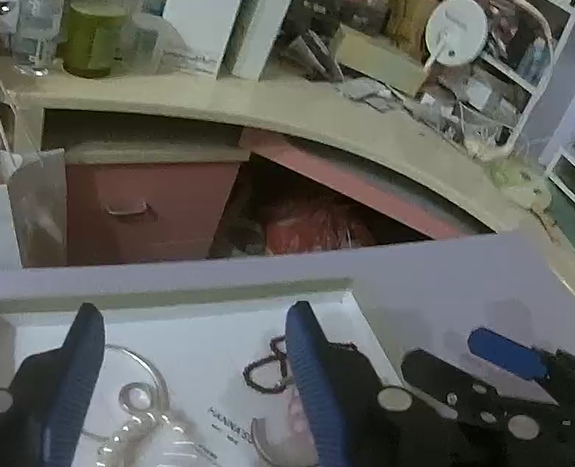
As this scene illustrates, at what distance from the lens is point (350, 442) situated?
0.254 feet

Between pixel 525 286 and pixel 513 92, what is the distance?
58.0cm

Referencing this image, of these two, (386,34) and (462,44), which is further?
(386,34)

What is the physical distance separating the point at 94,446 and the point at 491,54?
1018 mm

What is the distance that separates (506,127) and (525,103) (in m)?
0.07

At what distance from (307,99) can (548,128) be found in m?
0.60

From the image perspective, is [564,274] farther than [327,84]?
No

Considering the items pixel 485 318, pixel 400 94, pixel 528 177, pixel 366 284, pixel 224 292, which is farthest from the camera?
pixel 400 94

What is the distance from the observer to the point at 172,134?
2.227 ft

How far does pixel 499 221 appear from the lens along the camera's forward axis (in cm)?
70.3

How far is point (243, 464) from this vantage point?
251 mm

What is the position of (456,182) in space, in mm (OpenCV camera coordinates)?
(296, -84, 749)

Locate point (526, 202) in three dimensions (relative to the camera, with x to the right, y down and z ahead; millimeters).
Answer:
(470, -51, 796)

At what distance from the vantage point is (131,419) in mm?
243

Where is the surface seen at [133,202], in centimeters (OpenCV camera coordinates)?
(-24.3, -4.8, 69.1)

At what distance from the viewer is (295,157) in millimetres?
723

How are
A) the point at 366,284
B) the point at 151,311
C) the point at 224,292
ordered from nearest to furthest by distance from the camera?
1. the point at 151,311
2. the point at 224,292
3. the point at 366,284

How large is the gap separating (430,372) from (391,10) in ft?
3.49

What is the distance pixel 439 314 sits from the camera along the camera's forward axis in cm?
43.6

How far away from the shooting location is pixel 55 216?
578 mm

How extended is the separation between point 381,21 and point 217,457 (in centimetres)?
104.6

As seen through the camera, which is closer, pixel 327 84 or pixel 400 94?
pixel 327 84

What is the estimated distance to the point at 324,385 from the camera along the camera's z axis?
94mm
